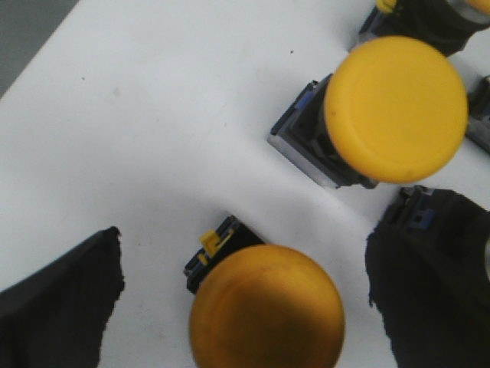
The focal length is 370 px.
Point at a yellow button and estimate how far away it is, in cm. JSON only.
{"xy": [266, 312], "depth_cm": 9.0}
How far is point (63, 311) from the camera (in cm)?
7.7
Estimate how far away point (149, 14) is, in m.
0.166
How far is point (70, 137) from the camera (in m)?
0.159
